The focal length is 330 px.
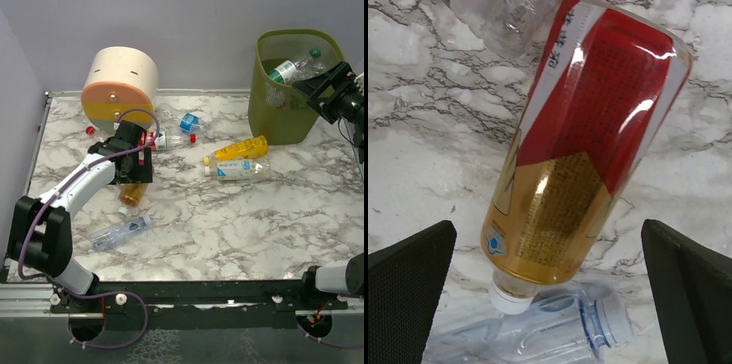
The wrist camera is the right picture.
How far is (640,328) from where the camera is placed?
0.272 m

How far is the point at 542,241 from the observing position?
6.65 inches

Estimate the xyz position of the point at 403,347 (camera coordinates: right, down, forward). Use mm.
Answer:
(-45, 51, 103)

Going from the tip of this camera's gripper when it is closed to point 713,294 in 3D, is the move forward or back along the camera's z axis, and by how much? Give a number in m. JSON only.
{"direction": "back", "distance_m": 0.069}

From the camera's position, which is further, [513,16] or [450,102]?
[450,102]

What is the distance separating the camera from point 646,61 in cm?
13.3

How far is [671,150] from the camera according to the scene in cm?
21.5

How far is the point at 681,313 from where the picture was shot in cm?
10.2

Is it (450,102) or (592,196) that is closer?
(592,196)

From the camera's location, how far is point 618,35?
0.130m

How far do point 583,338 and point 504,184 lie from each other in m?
0.125

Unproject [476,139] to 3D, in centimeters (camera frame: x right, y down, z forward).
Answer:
(-4.8, -2.8, 21.8)

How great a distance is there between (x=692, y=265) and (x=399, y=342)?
0.296ft

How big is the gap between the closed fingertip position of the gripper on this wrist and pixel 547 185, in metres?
0.020

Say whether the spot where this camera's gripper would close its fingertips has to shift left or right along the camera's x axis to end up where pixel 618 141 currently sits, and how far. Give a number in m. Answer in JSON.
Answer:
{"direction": "right", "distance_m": 0.032}

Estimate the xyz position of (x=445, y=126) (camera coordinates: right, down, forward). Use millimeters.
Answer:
(-67, -36, 216)

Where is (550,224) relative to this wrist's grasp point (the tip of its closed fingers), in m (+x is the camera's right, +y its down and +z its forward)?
(0.001, 0.001, 0.016)

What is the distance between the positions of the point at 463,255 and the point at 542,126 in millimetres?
144

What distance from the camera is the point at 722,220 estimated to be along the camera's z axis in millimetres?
233

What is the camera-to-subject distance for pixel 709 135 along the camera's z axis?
0.691 ft

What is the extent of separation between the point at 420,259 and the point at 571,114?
0.083 meters

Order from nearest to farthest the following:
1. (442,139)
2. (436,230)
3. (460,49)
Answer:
(436,230) → (460,49) → (442,139)

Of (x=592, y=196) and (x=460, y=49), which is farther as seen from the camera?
(x=460, y=49)

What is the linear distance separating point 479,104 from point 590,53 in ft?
0.320

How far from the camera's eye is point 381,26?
0.641ft

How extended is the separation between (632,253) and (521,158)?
13.2cm

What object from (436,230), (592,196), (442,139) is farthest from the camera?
(442,139)
